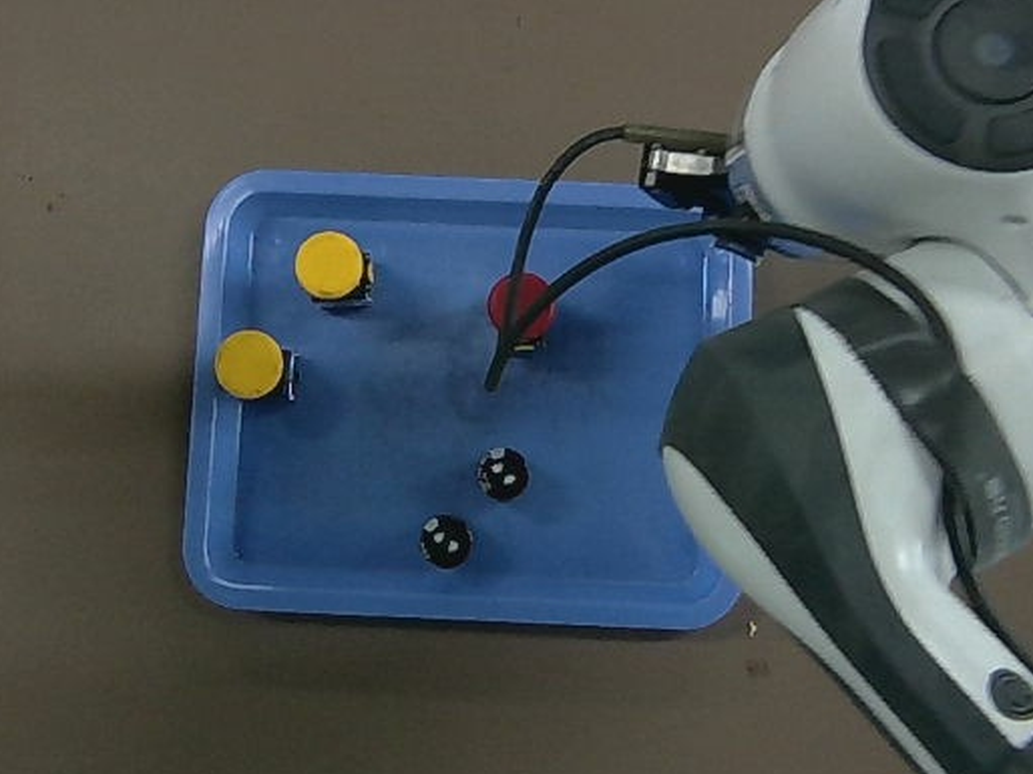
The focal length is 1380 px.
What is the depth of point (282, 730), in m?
0.830
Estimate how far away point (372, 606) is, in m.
0.811
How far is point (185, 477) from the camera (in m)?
0.827
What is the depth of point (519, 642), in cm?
83.7
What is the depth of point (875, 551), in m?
0.375
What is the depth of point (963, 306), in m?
0.387
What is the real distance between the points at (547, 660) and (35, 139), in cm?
45.9
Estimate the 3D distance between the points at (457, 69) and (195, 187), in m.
0.182
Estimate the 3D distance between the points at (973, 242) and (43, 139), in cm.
64.4
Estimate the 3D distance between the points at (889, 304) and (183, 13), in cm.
61.2
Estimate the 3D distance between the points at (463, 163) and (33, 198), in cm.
27.4
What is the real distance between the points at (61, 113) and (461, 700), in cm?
44.6
